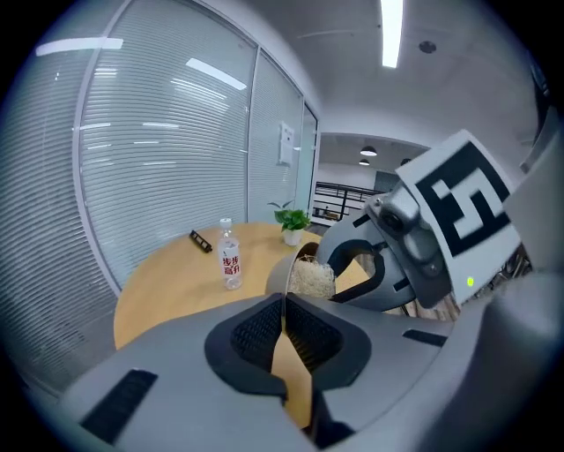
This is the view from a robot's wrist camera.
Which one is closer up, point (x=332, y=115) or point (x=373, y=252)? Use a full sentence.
The nearer to the camera, of point (x=332, y=115) and point (x=373, y=252), is point (x=373, y=252).
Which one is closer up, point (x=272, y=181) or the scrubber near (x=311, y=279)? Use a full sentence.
The nearer to the camera, of point (x=272, y=181) and the scrubber near (x=311, y=279), is the scrubber near (x=311, y=279).
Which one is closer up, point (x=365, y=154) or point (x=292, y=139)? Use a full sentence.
The nearer to the camera, of point (x=365, y=154) and point (x=292, y=139), is point (x=292, y=139).
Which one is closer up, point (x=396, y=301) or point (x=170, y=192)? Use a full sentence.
The nearer to the camera, of point (x=396, y=301) and point (x=170, y=192), is point (x=396, y=301).
